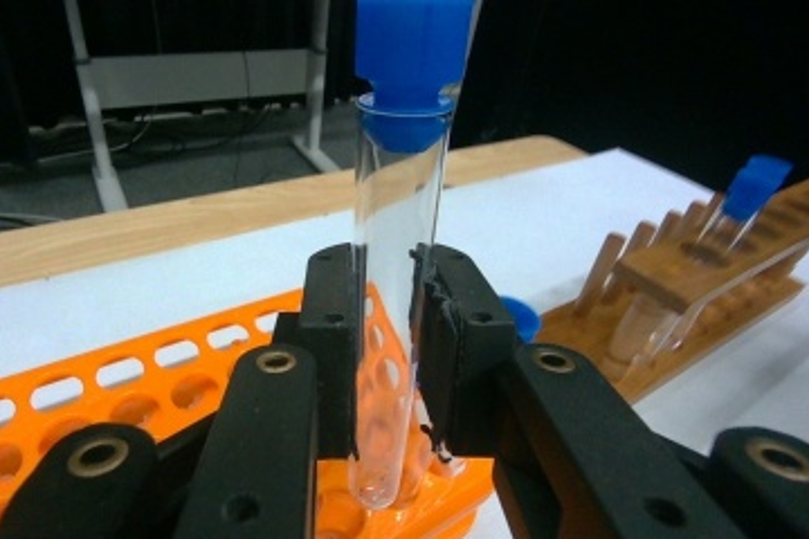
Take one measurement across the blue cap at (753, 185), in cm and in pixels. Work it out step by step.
Physical size ≈ 1.5 cm
Endpoints: (739, 173), (767, 197)
Apparent size = √((767 − 739)² + (197 − 173)²) = 37 px
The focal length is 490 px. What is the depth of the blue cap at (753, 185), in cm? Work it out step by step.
Distance = focal length × physical size / apparent size = 490 × 1.5 / 37 = 19.9 cm
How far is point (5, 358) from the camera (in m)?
0.249
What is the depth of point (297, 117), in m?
2.243
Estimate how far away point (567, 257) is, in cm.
37.9
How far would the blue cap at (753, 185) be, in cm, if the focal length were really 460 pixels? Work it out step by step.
Distance = focal length × physical size / apparent size = 460 × 1.5 / 37 = 18.6 cm
